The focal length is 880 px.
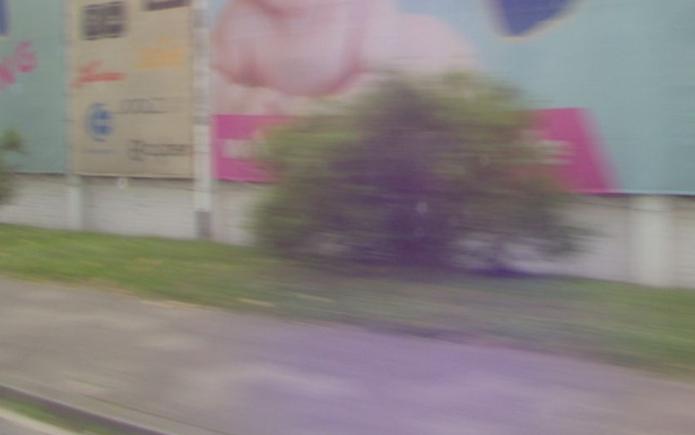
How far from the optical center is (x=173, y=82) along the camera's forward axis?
15.4m

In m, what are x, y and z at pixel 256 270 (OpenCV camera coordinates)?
(-0.86, 0.47, 8.44)

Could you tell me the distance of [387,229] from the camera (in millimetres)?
8528

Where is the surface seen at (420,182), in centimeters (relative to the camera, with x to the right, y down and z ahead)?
(69, -32, 825)

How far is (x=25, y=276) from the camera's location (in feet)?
28.7

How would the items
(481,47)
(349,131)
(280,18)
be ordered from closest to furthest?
(349,131) → (481,47) → (280,18)

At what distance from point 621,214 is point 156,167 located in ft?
27.9

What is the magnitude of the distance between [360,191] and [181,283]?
6.01ft

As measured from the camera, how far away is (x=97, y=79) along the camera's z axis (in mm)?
16702

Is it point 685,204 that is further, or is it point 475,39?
point 475,39

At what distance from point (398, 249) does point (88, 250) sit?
341cm

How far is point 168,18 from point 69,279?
309 inches

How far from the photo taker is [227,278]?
313 inches

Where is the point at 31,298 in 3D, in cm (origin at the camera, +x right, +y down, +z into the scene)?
(-272, 65, 785)

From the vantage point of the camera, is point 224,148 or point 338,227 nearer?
point 338,227

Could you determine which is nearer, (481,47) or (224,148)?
(481,47)

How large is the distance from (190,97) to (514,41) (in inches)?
247

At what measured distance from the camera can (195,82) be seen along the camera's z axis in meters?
15.5

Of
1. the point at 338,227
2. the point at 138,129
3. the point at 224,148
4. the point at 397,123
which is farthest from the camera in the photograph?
the point at 138,129

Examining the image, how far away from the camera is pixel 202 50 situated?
14851 mm

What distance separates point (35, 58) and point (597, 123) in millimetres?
12022

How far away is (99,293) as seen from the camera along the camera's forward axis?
7.96 meters

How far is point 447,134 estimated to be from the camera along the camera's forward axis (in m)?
7.62
